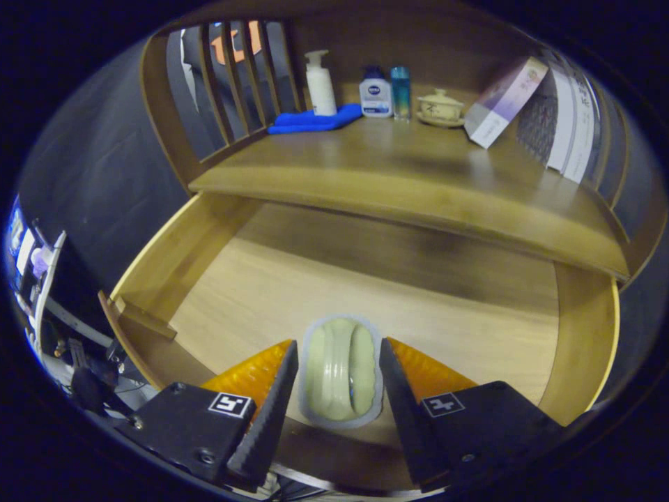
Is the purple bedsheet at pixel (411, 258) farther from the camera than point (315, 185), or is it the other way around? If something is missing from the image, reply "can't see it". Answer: can't see it
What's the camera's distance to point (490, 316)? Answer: It's roughly 187 mm from the lens.
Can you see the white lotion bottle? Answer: yes
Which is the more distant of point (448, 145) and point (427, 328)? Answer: That would be point (448, 145).
